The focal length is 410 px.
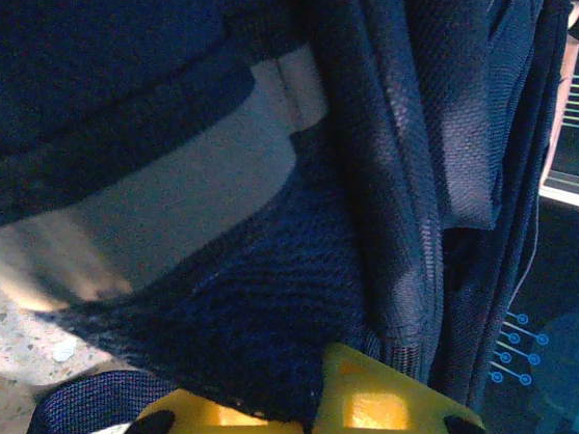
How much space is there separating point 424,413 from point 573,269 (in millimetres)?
782

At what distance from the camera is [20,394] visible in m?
0.127

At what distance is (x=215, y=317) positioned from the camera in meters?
0.064

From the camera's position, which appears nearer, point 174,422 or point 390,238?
point 174,422

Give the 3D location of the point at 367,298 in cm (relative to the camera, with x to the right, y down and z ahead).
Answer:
(1.8, 1.9, 9.5)

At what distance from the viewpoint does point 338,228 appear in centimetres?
8.6

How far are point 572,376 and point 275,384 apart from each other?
76.9 cm

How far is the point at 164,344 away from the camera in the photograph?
0.200 feet

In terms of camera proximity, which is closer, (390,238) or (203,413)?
(203,413)

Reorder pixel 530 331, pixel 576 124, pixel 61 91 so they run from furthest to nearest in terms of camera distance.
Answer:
pixel 530 331
pixel 576 124
pixel 61 91

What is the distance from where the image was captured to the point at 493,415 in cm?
66.3

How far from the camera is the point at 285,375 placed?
0.213 feet

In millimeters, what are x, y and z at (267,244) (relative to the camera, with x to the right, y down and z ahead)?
(-4, 5, 72)

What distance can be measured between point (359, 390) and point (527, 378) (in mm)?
746

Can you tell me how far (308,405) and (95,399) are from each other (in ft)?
0.371

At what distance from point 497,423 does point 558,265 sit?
0.293 meters

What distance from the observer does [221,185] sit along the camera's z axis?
0.064 m

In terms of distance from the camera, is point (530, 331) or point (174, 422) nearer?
point (174, 422)

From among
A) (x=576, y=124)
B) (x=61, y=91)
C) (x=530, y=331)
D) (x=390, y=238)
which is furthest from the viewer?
(x=530, y=331)

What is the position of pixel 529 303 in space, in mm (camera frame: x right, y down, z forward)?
(425, 154, 696)

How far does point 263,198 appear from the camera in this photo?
7.0 centimetres

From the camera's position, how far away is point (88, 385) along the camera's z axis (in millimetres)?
141
